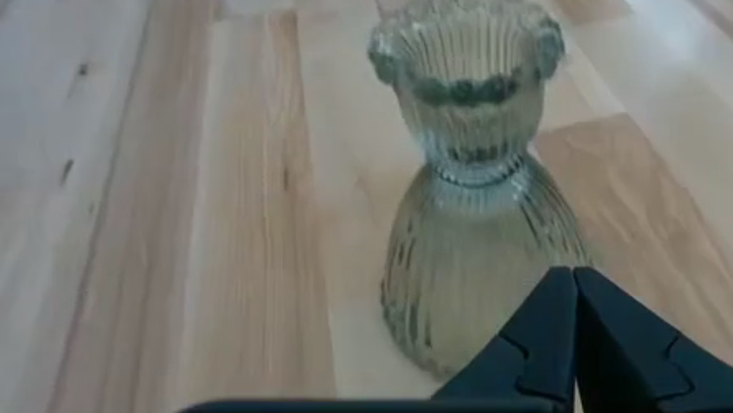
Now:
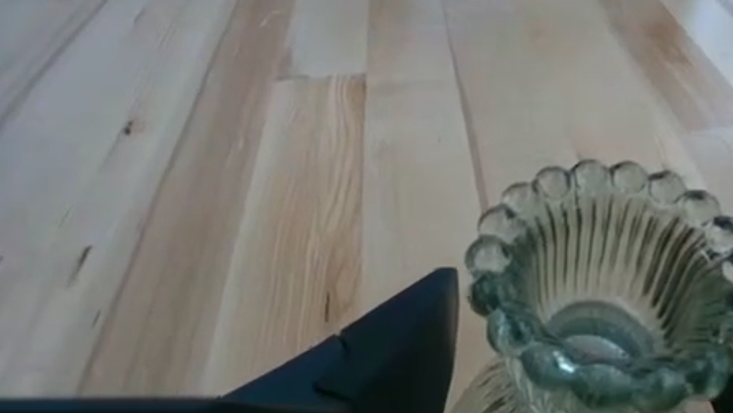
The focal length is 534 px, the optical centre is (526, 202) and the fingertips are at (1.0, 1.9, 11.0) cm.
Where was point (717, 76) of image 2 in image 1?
out of view
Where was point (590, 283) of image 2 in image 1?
[458, 70]
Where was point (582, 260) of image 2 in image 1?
[449, 58]
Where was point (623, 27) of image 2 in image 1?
out of view
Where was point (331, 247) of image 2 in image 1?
[283, 139]
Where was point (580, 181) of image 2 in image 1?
[435, 6]
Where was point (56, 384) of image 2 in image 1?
[68, 258]
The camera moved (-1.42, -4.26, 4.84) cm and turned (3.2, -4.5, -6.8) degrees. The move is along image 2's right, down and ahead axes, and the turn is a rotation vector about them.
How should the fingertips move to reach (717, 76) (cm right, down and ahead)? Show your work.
In image 1: out of view, so can't triangulate
Depth by eye ≈ 28.1 cm
Right of the camera = (x − centre x) × depth / focal length = (717 − 526) × 28.1 / 534 = 10.1 cm
Down from the camera = (y − centre y) × depth / focal length = (76 − 202) × 28.1 / 534 = -6.6 cm
From the fingertips = (right, down, depth) − fingertips = (10.1, -6.6, 28.1) − (1.0, 1.9, 11.0) = (9.1, -8.5, 17.1) cm
Is that point where the fingertips would close? no
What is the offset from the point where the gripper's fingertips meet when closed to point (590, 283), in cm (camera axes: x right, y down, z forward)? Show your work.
In image 1: (458, 70)
Lens distortion: small
Without the rotation = (458, 70) rotated by (-3.2, 4.5, 6.8) degrees = (515, 97)
Disparity in y = 97 − 283 = -186 px
Pixels from centre = 97 − 202 = -105 px
Depth = (focal length × move down − pixels from centre × move ahead) / disparity = (534 × (-4.26) − (-105) × 4.84) / (-186) = (-2274.84 − (-508.2)) / (-186) = -1766.64 / (-186) = 9.5 cm
Right of the camera = (x − centre x) × depth / focal length = (590 − 526) × 9.5 / 534 = 1.1 cm
Down from the camera = (y − centre y) × depth / focal length = (283 − 202) × 9.5 / 534 = 1.4 cm
From the fingertips = (right, down, depth) − fingertips = (1.1, 1.4, 9.5) − (1.0, 1.9, 11.0) = (0.1, -0.5, -1.5) cm
Is that point where the fingertips would close? yes
